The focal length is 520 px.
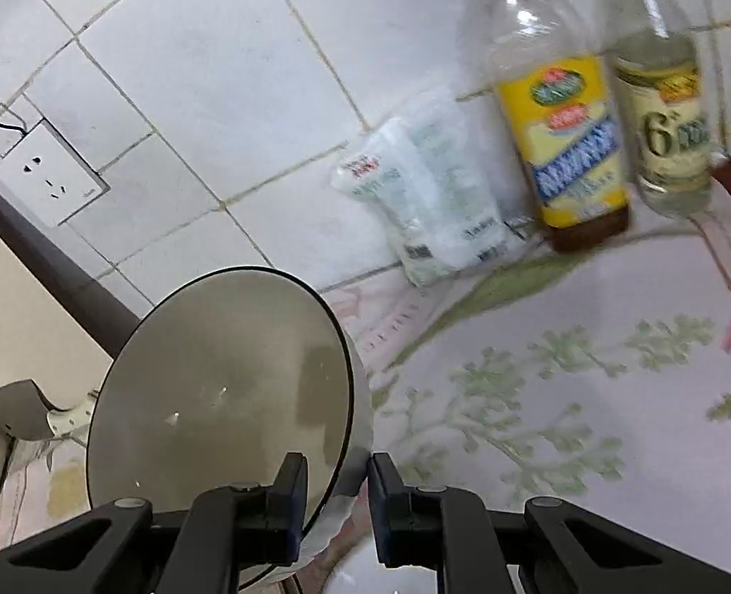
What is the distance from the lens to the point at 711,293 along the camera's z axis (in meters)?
0.323

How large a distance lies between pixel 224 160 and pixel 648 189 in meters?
0.352

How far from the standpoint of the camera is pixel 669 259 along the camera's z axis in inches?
14.13

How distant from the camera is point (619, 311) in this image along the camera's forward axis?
0.353 metres

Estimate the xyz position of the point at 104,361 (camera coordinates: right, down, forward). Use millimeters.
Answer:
(-290, 67, 532)

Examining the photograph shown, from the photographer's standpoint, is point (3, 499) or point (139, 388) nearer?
point (139, 388)

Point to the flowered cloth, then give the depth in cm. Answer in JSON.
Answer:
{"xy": [587, 397], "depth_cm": 32.3}

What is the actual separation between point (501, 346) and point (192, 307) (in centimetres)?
25.8

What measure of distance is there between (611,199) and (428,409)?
0.214 metres

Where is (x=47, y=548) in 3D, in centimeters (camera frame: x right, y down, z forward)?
(-5.1, 4.0, 6.7)

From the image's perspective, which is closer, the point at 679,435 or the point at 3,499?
the point at 679,435

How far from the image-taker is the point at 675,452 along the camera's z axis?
0.270m

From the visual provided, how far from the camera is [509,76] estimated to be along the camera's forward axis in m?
0.317

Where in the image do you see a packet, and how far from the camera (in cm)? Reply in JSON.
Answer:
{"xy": [432, 199], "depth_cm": 40.4}

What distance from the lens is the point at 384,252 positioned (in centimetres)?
49.8

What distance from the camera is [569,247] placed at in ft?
1.321

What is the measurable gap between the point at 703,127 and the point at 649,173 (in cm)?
6.3

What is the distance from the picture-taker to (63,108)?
376 millimetres

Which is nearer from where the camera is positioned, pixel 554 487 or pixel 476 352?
pixel 554 487
